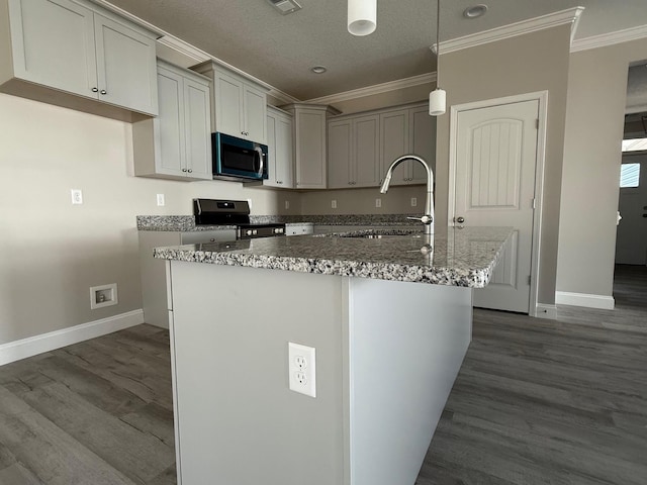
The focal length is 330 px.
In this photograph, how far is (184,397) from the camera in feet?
3.34

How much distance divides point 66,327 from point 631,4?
506 centimetres

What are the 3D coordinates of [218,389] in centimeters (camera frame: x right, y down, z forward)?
(-29, 41, 94)

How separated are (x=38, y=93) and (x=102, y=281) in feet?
4.62

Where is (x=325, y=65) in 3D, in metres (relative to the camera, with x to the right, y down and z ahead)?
(0.02, -1.97, 3.71)

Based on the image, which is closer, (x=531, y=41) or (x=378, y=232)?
(x=378, y=232)

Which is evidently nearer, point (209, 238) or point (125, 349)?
point (125, 349)

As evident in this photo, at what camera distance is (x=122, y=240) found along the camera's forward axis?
286cm

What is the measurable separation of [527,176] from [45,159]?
3890mm

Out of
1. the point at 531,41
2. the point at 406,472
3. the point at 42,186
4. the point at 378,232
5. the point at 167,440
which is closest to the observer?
the point at 406,472

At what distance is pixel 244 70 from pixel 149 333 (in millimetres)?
2984

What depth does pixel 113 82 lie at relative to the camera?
2.41m

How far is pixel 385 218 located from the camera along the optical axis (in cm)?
442

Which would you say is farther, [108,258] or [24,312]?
[108,258]

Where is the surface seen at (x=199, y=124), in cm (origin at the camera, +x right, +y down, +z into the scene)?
(-116, -110, 314)

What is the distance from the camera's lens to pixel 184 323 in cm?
99

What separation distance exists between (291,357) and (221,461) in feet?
1.48

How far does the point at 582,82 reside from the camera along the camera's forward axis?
3.24m

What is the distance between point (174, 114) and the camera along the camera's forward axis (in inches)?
114

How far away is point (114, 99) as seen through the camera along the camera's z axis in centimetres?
241

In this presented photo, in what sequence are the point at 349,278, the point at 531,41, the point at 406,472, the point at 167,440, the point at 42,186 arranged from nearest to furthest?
the point at 349,278, the point at 406,472, the point at 167,440, the point at 42,186, the point at 531,41

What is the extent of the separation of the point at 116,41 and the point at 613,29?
4189 mm

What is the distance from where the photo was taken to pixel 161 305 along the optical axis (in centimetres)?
285
